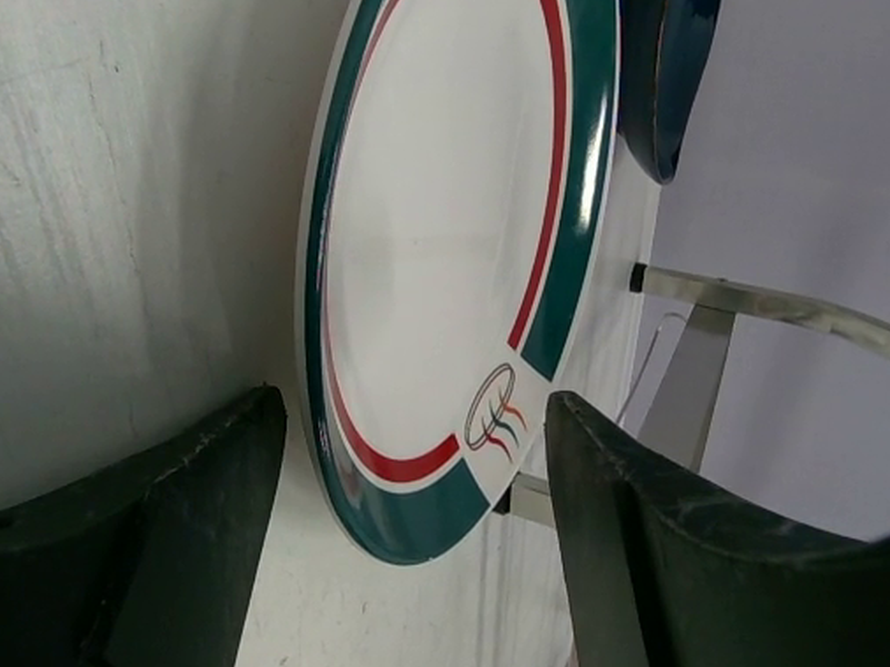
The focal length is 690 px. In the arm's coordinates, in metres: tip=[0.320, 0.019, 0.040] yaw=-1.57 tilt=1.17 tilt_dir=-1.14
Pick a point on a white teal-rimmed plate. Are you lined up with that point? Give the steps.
White teal-rimmed plate: pixel (459, 159)
Where the gripper would land if lowered vertically: (337, 383)
Gap right in the picture ≈ 0.077 m
Gap up in the picture ≈ 0.032 m
Picture right, in the arm's axes = (cos(yaw), sin(yaw)) = (cos(-1.57), sin(-1.57)) = (0.001, -1.000)
Picture up, in the arm's axes = (-sin(yaw), cos(yaw)) = (1.000, 0.001)
Move = gap right × picture right + gap up × picture up = 0.077 × (0.001, -1.000) + 0.032 × (1.000, 0.001) = (0.032, -0.077) m
Target = tip + move = (0.320, 0.019) + (0.032, -0.077) = (0.352, -0.058) m
Distance to move = √(0.032² + (-0.077)²) = 0.083 m
Lined up (within 0.02 m)? 0.083 ≥ 0.02, so no
